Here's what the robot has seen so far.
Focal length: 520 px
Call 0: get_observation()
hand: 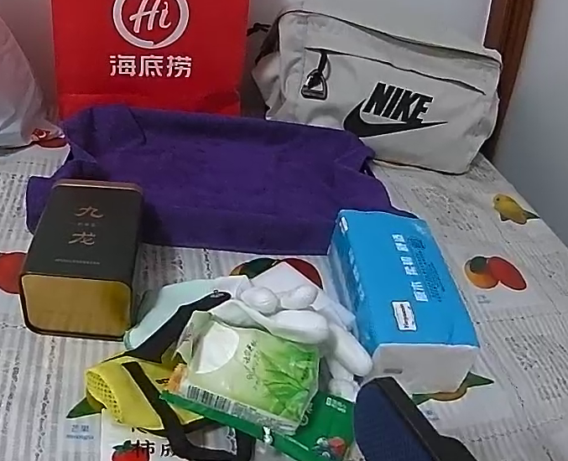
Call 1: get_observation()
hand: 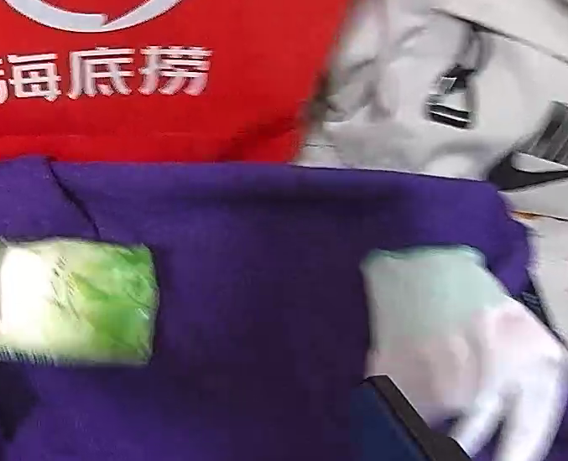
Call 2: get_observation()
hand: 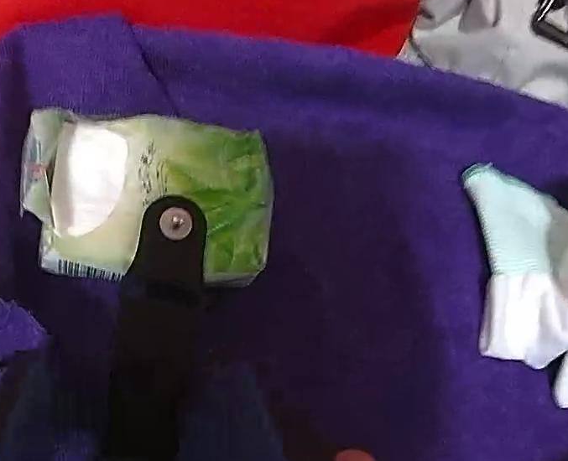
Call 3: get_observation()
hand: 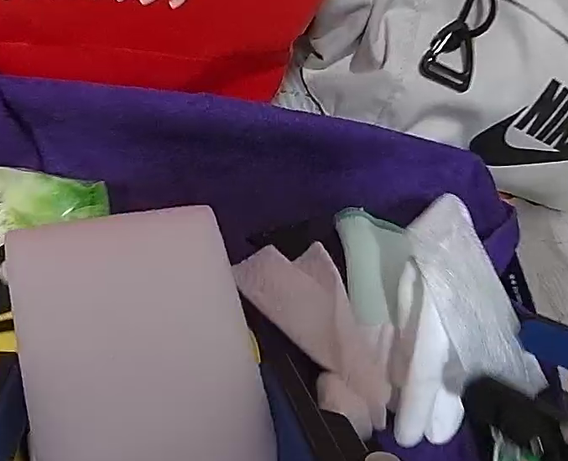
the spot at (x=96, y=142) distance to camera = 21 cm
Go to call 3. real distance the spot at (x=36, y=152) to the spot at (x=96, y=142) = 3 cm
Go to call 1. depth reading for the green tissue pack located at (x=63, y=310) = 20 cm
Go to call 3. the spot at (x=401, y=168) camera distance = 29 cm
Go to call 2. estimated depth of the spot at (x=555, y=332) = 20 cm
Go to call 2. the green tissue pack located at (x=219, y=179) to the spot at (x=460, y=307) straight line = 12 cm
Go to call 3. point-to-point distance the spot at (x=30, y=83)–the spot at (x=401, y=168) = 20 cm
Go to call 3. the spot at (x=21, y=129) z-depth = 19 cm
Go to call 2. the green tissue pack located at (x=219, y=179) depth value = 17 cm
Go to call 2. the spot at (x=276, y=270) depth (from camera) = 19 cm
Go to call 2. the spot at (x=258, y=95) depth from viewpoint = 22 cm
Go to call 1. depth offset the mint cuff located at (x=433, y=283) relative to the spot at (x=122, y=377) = 5 cm
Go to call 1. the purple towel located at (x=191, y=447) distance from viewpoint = 21 cm
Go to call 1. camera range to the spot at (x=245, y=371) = 24 cm
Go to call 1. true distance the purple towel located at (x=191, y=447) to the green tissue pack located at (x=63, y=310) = 8 cm
